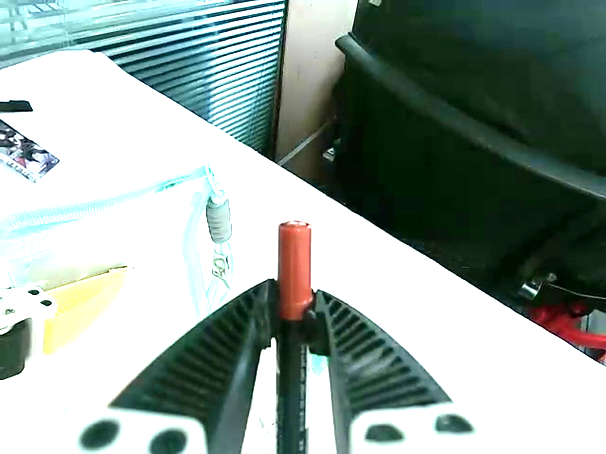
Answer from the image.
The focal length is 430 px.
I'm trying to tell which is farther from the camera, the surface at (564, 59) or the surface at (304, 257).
The surface at (564, 59).
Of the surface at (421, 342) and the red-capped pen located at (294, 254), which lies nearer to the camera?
The red-capped pen located at (294, 254).
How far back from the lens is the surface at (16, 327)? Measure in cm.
Approx. 21 centimetres.
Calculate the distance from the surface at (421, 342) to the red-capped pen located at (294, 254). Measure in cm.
Approx. 40 centimetres.
